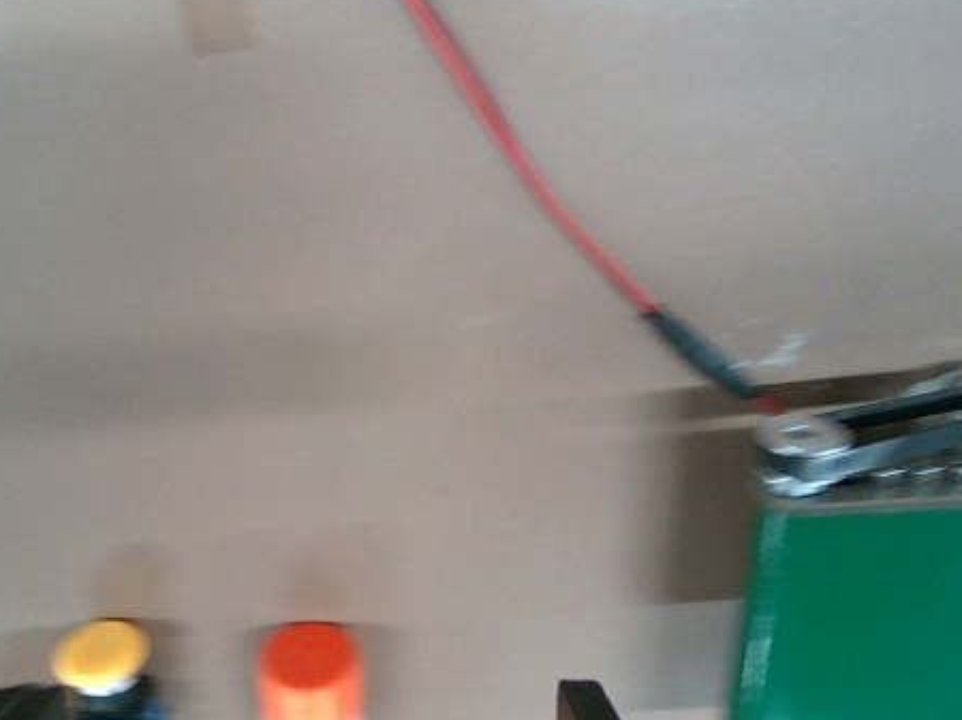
Is the yellow cap seen at (99, 659) closer to the image's right edge than to its left edge?
no

Suppose a sheet of paper hides the photo's left half. Would most of the yellow cap seen at (99, 659) be hidden?
yes

To tow the orange cylinder seen at (308, 659) closer to the centre of the photo, which side of it should the rope be tied to, right or left?
right

Pushed sideways the long way to the frame's border, which border does the orange cylinder seen at (308, 659) hit, left or right?
right

